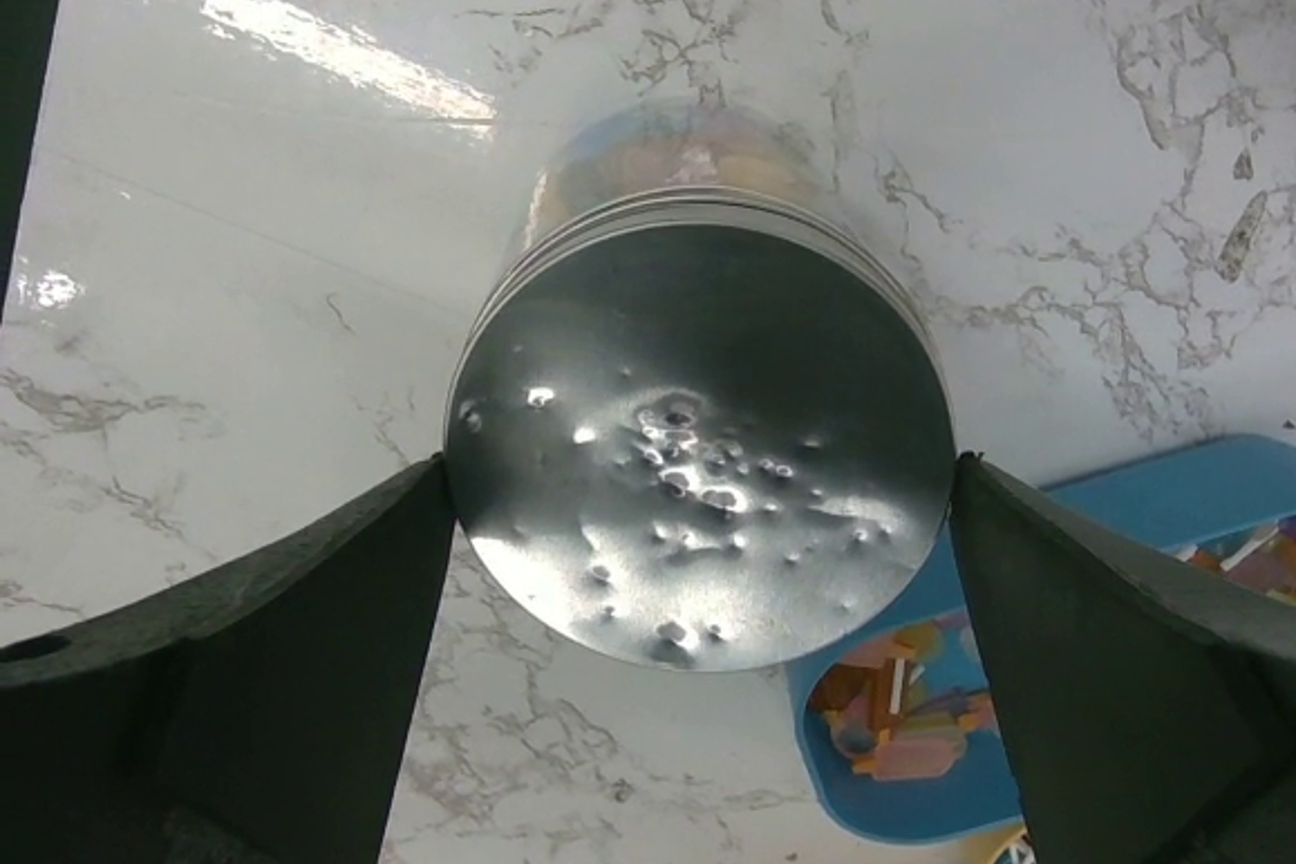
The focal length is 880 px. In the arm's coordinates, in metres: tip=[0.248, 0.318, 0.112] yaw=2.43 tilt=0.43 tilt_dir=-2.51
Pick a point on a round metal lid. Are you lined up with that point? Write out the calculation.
Round metal lid: pixel (699, 448)
Where the gripper would land: (701, 489)
Error right in the picture ≈ -0.001 m
Error up in the picture ≈ 0.012 m
Picture right, in the arm's axes = (cos(yaw), sin(yaw)) = (cos(2.43), sin(2.43)) = (-0.757, 0.653)
Picture up, in the arm's axes = (-sin(yaw), cos(yaw)) = (-0.653, -0.757)
Move = error right × picture right + error up × picture up = -0.001 × (-0.757, 0.653) + 0.012 × (-0.653, -0.757) = (-0.007, -0.010) m
Goal = tip + move = (0.248, 0.318) + (-0.007, -0.010) = (0.241, 0.308) m
Length of the move = √((-0.007)² + (-0.010)²) = 0.012 m
Lined up (within 0.02 m)? 0.012 < 0.02, so yes
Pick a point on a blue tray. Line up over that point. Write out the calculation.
Blue tray: pixel (1200, 493)
Where the gripper would land: (701, 489)
Error right in the picture ≈ 0.153 m
Error up in the picture ≈ -0.060 m
Picture right, in the arm's axes = (cos(yaw), sin(yaw)) = (cos(2.43), sin(2.43)) = (-0.757, 0.653)
Picture up, in the arm's axes = (-sin(yaw), cos(yaw)) = (-0.653, -0.757)
Move = error right × picture right + error up × picture up = 0.153 × (-0.757, 0.653) + (-0.060) × (-0.653, -0.757) = (-0.077, 0.145) m
Goal = tip + move = (0.248, 0.318) + (-0.077, 0.145) = (0.171, 0.463) m
Length of the move = √((-0.077)² + 0.145²) = 0.164 m
Already lined up (within 0.02 m)? 0.164 ≥ 0.02, so no
